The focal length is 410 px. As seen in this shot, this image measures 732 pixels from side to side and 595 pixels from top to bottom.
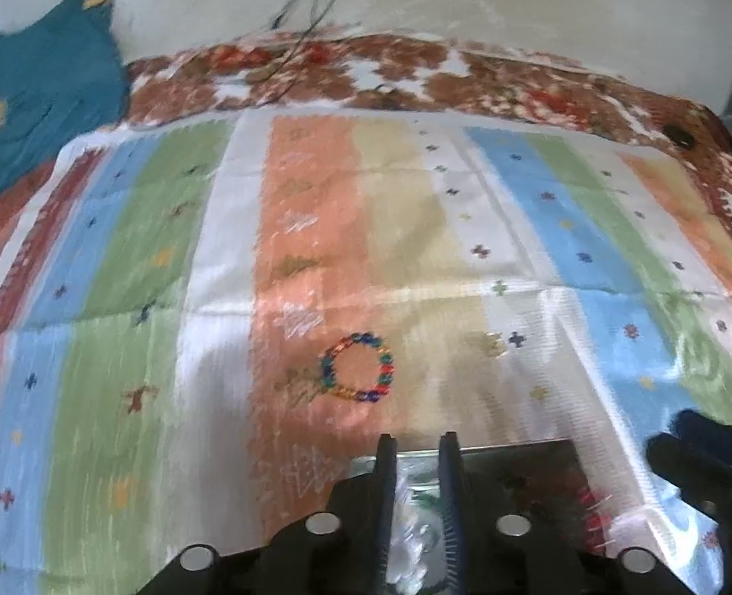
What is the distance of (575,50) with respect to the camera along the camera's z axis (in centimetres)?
81.2

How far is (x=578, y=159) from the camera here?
0.623m

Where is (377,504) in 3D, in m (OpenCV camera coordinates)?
(0.002, 0.042, 0.077)

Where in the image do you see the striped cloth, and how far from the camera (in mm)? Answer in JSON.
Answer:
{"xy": [302, 228], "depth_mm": 424}

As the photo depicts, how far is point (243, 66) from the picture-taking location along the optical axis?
0.730 meters

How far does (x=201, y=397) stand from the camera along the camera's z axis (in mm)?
287

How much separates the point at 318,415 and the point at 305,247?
0.182 m

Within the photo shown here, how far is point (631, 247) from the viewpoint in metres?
0.463

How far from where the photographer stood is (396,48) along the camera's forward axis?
0.772 m

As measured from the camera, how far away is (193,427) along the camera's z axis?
0.884 ft

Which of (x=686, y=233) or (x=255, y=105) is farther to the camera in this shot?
(x=255, y=105)

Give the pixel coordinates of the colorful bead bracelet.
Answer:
[357,369]

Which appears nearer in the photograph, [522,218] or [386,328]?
[386,328]

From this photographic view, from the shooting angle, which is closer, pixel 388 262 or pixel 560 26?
pixel 388 262

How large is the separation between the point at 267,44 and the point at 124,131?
37.7 cm

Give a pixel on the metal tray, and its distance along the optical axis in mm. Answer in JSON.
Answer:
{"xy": [532, 451], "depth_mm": 212}

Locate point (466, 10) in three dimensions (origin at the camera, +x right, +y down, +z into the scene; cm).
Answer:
(20.5, -68.0, 76.2)

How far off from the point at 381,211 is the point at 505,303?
17.4 cm

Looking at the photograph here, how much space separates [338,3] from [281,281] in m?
0.751

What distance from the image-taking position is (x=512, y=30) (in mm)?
792
